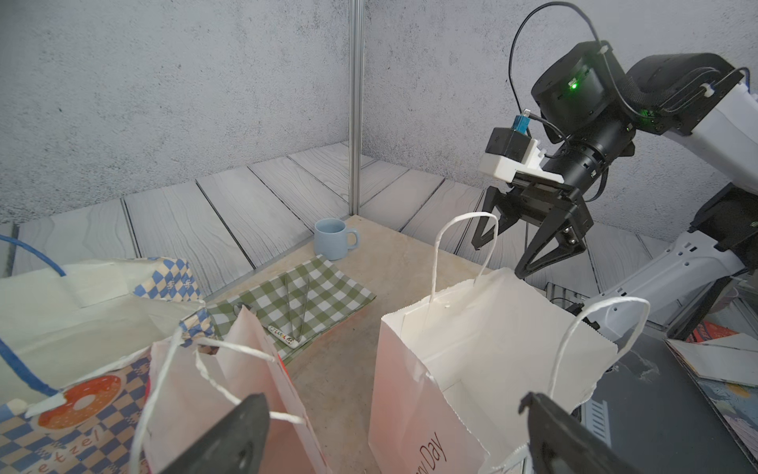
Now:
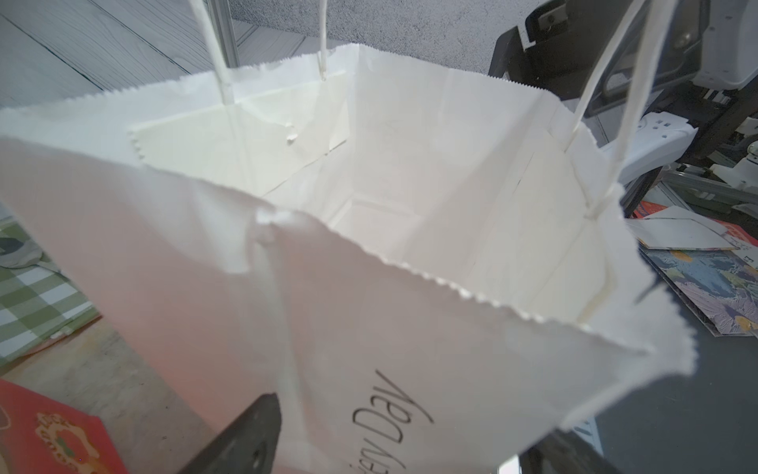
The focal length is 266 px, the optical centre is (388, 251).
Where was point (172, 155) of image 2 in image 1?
[399, 333]
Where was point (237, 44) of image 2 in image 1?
[361, 168]
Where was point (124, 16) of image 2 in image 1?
[307, 165]
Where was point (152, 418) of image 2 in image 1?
[321, 430]
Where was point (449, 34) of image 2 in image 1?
hidden
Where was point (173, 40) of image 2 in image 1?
[326, 172]
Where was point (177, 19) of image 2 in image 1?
[331, 160]
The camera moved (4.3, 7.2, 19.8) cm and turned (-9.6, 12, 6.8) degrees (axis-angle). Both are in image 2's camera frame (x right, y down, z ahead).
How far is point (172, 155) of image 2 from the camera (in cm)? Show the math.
Same point in image 1: (399, 333)
Lens distortion: small
With the camera's turn undone = (399, 333) rotated by (9.6, -12, -6.8) degrees = (350, 288)
Shift in x = 350 - 172 = 178 px
Pixels from centre = 350 - 388 = -38 px
Depth = (focal length · move right - pixels from centre · move ahead) / shift = (266 · 4.3 - (-38) · 19.8) / 178 = (1143.8 - (-752.4)) / 178 = 1896.2 / 178 = 10.7 cm
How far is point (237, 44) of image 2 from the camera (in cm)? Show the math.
Same point in image 1: (361, 168)
Lens distortion: small, but non-square pixels can throw off triangulation
Depth ≈ 65.5 cm
